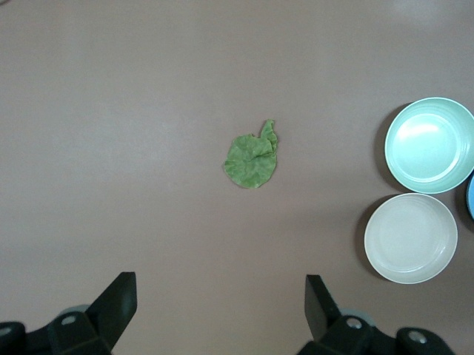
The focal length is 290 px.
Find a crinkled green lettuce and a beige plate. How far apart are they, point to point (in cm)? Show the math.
Crinkled green lettuce: pixel (252, 159), depth ≈ 60.6 cm
Beige plate: pixel (411, 237), depth ≈ 62.0 cm
Offset in the image plane ≈ 38.6 cm
Depth offset = 62.0 − 60.6 = 1.4 cm
Straight-line distance = √(offset in the image plane² + depth offset²) = √(38.6² + 1.4²) = 38.6 cm
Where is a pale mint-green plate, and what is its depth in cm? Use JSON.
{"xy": [429, 144], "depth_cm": 60.6}
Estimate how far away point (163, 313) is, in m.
0.64
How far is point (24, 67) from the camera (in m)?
0.59
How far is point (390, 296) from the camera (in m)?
0.64
